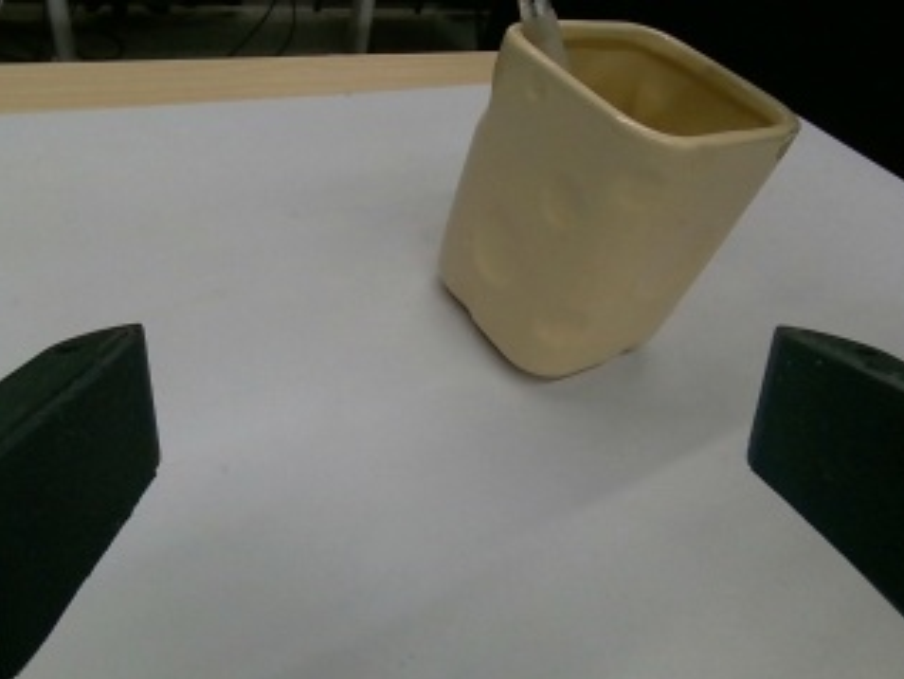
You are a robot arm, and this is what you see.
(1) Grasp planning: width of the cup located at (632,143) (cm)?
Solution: 9.9
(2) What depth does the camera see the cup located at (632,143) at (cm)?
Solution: 17.4
